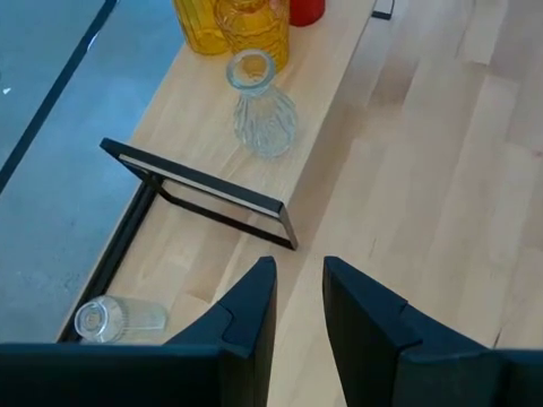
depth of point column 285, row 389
435 mm
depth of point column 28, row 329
1352 mm
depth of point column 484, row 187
479 mm
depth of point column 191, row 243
509 mm
